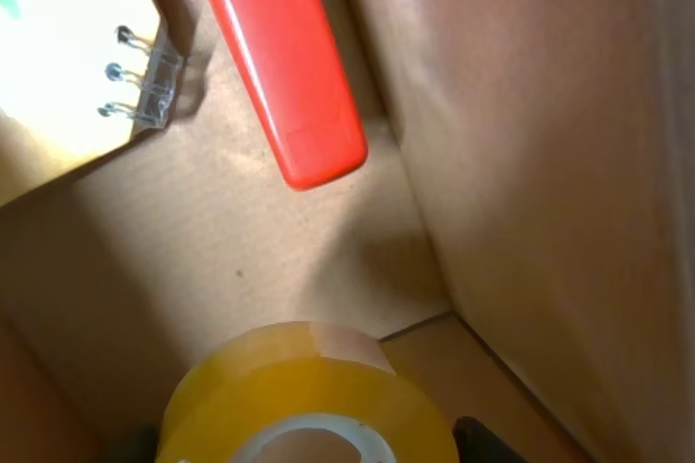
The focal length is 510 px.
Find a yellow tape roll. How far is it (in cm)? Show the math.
Pixel: (303, 376)
Edges: (161, 439), (452, 439)
Apparent size = 452 − 161 = 291 px
Physical size ≈ 4.6 cm
Distance from the camera = focal length × physical size ÷ apparent size = 510 × 4.6 ÷ 291 = 8.1 cm
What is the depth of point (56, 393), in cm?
16.3
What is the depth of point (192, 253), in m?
0.152
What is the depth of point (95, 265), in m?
0.150
